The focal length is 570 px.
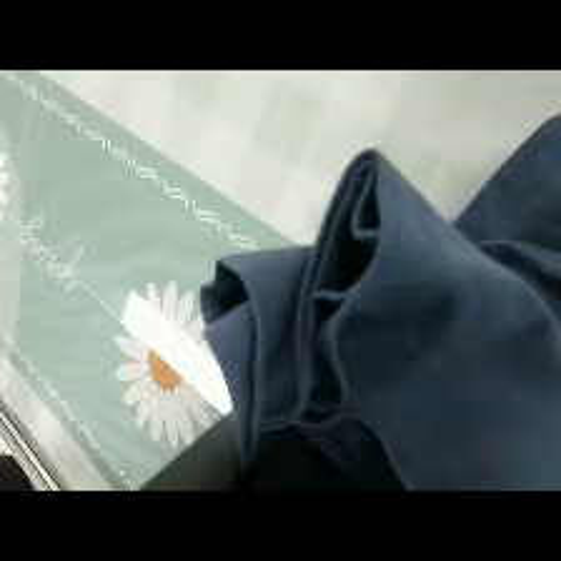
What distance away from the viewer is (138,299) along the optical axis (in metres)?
0.445

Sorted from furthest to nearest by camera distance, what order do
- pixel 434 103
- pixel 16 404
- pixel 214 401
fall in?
pixel 16 404 → pixel 214 401 → pixel 434 103

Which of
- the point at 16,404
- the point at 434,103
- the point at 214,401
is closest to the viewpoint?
the point at 434,103

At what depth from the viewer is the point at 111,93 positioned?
0.440 m

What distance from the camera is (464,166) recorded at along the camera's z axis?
0.271m

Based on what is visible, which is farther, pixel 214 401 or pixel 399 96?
pixel 214 401

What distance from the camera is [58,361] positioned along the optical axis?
1.750 ft

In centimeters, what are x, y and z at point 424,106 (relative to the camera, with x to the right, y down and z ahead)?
(8.9, -10.1, 28.2)

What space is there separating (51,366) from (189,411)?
0.188 m

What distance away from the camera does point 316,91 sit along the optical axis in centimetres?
32.1

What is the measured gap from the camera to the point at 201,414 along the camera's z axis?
1.352 ft

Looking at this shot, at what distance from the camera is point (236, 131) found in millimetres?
362

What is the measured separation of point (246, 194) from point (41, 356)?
0.980 ft

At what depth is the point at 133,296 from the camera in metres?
0.448

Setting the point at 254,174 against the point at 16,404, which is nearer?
the point at 254,174

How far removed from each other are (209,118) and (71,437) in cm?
32.0

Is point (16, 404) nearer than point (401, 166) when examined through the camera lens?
No

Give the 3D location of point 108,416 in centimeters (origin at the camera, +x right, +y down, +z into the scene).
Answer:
(-11.5, 9.0, 48.9)

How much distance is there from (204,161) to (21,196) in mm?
247

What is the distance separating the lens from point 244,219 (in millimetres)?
365

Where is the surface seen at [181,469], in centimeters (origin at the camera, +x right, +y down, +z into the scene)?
(-1.5, 3.9, 14.1)

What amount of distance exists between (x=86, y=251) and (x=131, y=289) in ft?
0.215

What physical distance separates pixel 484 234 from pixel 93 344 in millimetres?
336
